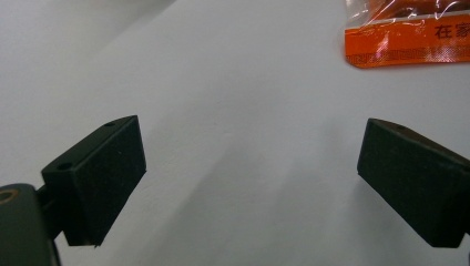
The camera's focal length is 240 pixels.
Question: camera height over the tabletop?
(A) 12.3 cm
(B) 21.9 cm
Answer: A

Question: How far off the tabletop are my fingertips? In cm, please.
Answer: 2.2 cm

